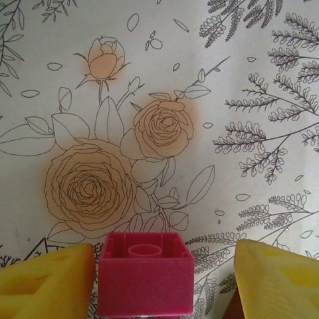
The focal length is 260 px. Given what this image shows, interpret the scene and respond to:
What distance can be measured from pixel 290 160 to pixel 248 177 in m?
0.022

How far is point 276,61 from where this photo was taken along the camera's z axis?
122 millimetres

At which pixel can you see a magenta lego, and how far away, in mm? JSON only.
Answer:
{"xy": [147, 279], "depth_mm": 80}

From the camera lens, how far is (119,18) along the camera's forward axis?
114mm

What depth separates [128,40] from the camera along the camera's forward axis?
0.377ft

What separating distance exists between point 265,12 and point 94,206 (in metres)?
0.120

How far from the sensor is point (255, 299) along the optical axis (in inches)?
2.84

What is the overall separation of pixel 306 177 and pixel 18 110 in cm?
13.5

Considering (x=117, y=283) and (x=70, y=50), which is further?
(x=70, y=50)

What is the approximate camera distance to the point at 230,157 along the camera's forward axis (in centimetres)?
11.9

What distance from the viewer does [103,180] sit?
4.46 inches

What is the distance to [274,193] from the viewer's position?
0.121 metres

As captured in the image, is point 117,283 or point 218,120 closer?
point 117,283

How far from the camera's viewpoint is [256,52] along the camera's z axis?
121 millimetres

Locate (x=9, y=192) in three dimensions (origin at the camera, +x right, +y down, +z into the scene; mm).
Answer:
(-64, 14, 109)

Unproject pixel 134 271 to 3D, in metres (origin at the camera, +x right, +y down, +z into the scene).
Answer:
(-0.008, 0.035, 0.080)
